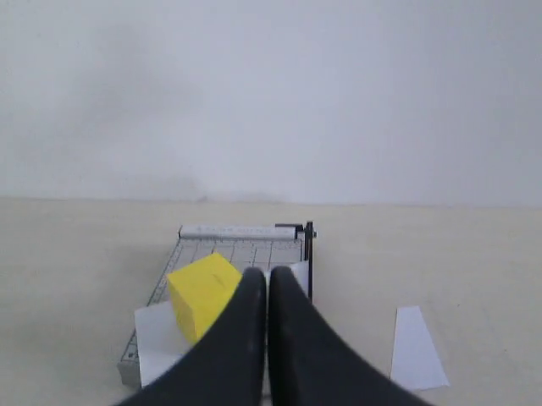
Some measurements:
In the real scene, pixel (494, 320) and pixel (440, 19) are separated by three hundred sixty-seven millimetres, point to point.
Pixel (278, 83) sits six hundred three millimetres from the camera.
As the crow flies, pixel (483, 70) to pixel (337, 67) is one hundred ninety-two millimetres.
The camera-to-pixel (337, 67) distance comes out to five hundred eighty millimetres.
